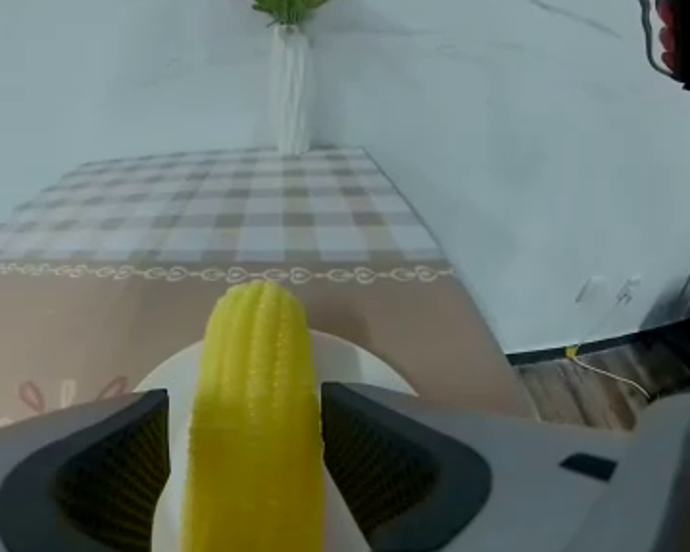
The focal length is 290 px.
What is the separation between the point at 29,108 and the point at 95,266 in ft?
1.888

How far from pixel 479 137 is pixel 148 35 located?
0.630 meters

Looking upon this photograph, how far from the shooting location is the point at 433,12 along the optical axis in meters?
0.407

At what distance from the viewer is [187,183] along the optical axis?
1.157ft

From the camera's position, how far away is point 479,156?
1.790ft

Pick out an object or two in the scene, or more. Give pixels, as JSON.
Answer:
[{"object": "corn cob", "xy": [250, 497]}]

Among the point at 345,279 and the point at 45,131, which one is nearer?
the point at 345,279

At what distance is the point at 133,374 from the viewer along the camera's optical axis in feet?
0.457

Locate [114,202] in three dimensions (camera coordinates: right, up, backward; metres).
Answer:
(-0.302, 0.098, -0.299)

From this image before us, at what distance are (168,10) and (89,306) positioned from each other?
51.4 centimetres

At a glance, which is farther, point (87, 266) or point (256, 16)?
point (256, 16)

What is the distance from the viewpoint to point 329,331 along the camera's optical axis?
19.0cm

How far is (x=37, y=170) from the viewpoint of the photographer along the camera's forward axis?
401mm

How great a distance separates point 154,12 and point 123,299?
0.512 m

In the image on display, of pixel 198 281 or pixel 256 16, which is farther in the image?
pixel 256 16

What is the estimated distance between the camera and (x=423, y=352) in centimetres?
18.6

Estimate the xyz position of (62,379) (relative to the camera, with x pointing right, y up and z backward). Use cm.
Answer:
(-16.9, -7.3, -12.1)

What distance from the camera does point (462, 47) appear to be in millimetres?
445
